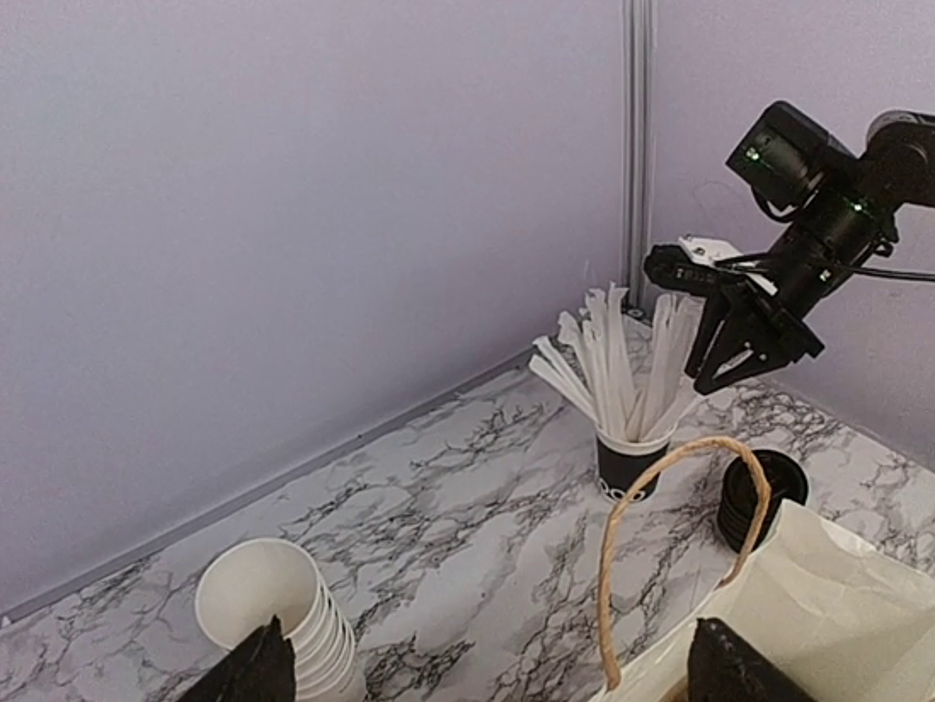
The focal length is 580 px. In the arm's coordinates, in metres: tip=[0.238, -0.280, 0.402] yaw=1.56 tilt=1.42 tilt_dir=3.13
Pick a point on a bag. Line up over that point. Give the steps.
Bag: at (850, 621)
Spot straight below the gripper: below the image
Error right in the image ≈ 0.191 m
Error up in the image ≈ 0.081 m
Image right, in the arm's axes = (cos(yaw), sin(yaw)) = (cos(1.56), sin(1.56)) = (0.011, 1.000)
Image up, in the arm's axes = (-sin(yaw), cos(yaw)) = (-1.000, 0.011)
Move = error right × image right + error up × image up = 0.191 × (0.011, 1.000) + 0.081 × (-1.000, 0.011) = (-0.079, 0.192) m
Target = tip + move = (0.238, -0.280) + (-0.079, 0.192) = (0.159, -0.088) m
Distance to move = √((-0.079)² + 0.192²) = 0.208 m
Already lined up (within 0.02 m)? 0.208 ≥ 0.02, so no
